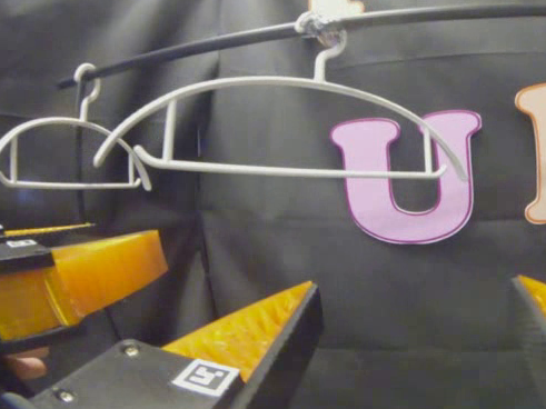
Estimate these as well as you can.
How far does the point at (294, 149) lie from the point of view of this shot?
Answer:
Maybe 29.1 inches.
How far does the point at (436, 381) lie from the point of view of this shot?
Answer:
Maybe 25.2 inches.
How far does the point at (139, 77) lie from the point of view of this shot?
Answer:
Maybe 25.7 inches.
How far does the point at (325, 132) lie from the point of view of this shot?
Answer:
Maybe 27.7 inches.
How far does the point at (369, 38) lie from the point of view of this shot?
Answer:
Maybe 26.3 inches.
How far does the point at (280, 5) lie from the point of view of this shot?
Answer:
Maybe 30.8 inches.
